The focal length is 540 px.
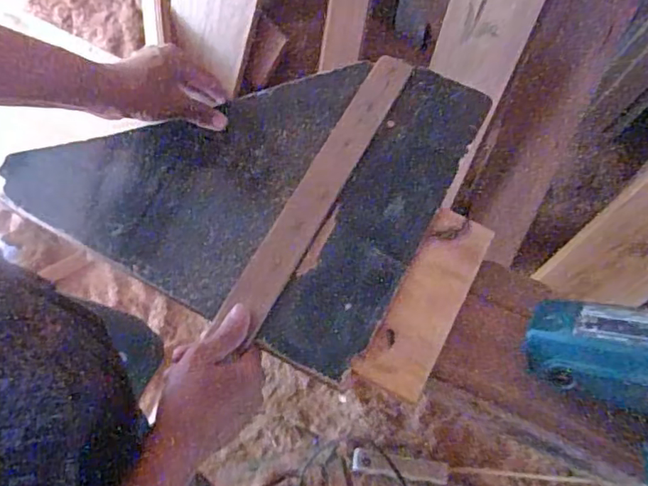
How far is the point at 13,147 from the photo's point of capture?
1.838 feet

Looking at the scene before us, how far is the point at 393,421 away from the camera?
3.865 ft

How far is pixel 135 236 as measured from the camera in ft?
1.764

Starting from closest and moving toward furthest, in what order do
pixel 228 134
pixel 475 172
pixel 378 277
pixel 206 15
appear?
pixel 378 277
pixel 228 134
pixel 475 172
pixel 206 15

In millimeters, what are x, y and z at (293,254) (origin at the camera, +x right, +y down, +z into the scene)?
(-30, 12, 529)

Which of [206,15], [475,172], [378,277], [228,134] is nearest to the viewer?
[378,277]

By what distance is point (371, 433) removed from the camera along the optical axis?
3.850 feet

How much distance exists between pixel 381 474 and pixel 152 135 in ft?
2.887

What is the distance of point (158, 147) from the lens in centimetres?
57.3

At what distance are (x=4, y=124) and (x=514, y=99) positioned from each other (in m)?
0.845

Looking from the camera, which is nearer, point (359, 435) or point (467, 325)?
point (467, 325)

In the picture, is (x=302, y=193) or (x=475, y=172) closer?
(x=302, y=193)

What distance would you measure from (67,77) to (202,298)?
224 millimetres

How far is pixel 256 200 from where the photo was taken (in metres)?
0.553

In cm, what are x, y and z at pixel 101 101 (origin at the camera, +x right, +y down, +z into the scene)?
(-19.8, -12.6, 47.8)

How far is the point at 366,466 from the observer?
114.3 cm

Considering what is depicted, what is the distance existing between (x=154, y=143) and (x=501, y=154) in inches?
29.75

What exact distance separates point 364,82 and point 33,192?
367 millimetres

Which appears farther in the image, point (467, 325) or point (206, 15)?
point (206, 15)

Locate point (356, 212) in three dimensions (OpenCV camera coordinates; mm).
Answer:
(33, -31, 545)

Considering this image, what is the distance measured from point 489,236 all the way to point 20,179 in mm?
480

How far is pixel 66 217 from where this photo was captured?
0.540 m

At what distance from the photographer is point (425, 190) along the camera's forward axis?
55.0 centimetres
